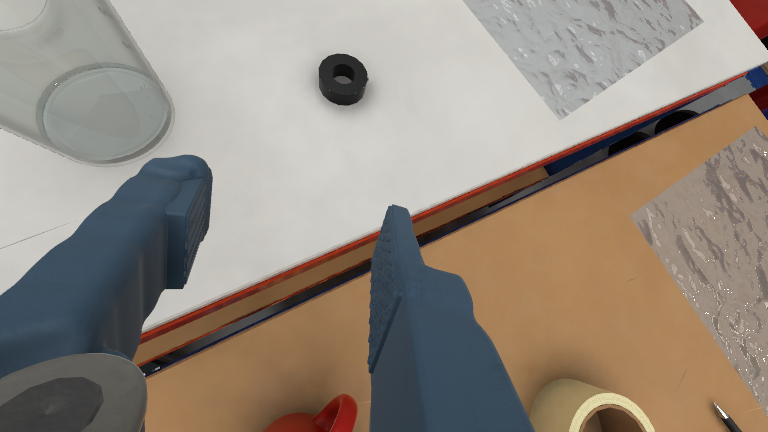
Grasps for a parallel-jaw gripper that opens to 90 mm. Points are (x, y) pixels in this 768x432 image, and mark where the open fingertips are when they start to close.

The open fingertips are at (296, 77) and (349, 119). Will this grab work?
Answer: No

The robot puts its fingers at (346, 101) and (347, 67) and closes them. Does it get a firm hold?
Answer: No

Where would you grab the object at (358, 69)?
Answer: [[309, 77], [375, 88]]

